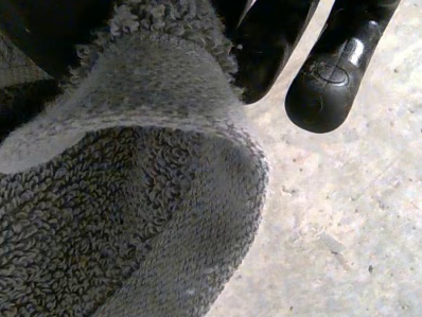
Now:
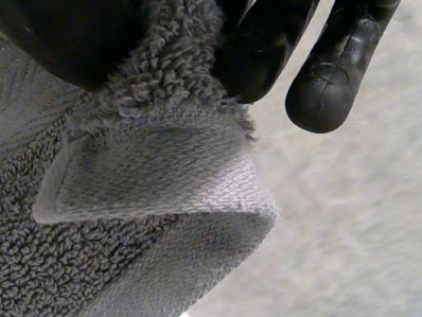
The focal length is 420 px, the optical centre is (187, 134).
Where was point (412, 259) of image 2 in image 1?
out of view
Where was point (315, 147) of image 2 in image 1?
out of view
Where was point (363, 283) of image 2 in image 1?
out of view
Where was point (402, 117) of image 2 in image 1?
out of view
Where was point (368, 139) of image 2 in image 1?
out of view
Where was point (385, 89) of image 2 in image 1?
[323, 314]
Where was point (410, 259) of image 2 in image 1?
out of view
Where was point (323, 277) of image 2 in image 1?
out of view
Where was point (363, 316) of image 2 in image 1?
out of view
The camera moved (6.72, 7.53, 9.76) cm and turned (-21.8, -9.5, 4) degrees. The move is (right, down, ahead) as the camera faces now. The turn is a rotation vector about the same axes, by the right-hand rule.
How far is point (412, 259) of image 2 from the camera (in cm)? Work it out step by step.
In image 1: out of view, so can't triangulate
Depth ≈ 62.2 cm
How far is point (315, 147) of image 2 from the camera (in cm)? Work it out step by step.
In image 1: out of view, so can't triangulate
Depth ≈ 65.0 cm
